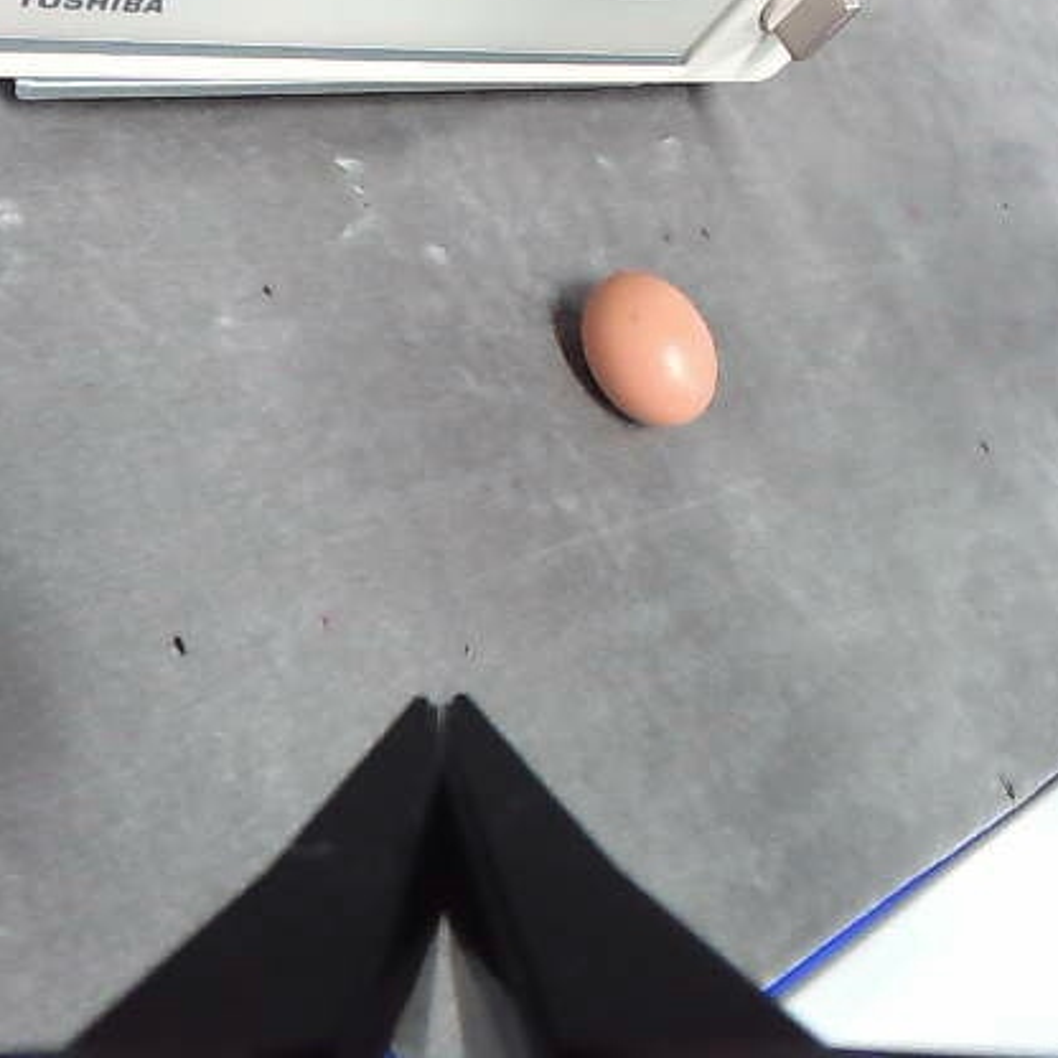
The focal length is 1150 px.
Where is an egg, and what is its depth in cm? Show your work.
Location: (652, 347)
Edges: (648, 273), (648, 425)
Size in pixels = 425 − 273 = 152 px
Physical size ≈ 5.8 cm
Depth = focal length × physical size ÷ size in pixels = 1150 × 5.8 ÷ 152 = 43.9 cm
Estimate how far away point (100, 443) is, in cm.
32.0
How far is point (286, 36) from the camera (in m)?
0.366
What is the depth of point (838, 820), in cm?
39.1
